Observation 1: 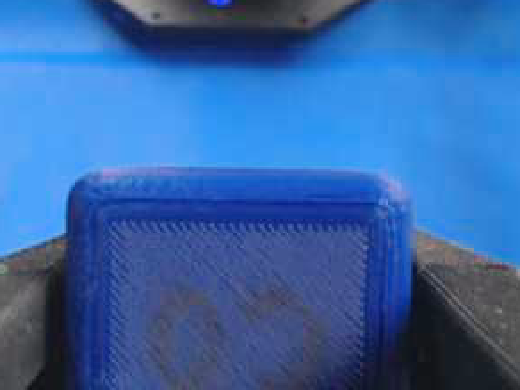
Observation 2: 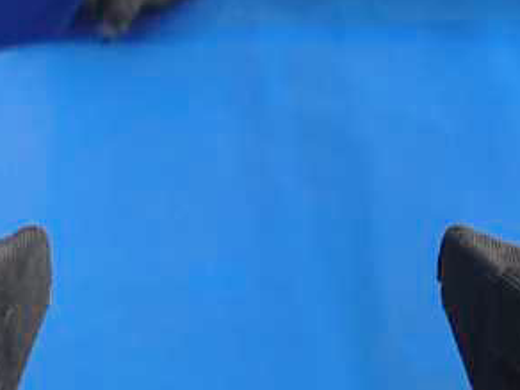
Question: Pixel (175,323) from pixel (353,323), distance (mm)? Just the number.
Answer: 80

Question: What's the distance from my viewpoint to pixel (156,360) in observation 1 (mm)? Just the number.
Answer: 130

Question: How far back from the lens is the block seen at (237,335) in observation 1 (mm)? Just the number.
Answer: 129

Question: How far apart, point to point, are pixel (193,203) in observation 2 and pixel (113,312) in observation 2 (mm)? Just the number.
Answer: 75

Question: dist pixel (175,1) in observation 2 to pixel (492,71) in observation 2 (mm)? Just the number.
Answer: 181

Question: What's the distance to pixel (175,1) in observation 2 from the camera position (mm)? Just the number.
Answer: 633

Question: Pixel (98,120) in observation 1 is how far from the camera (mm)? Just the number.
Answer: 573

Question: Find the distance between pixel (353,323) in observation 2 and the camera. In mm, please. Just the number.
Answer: 508

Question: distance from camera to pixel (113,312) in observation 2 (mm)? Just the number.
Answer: 500

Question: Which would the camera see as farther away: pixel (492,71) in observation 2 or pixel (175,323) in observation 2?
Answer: pixel (492,71) in observation 2

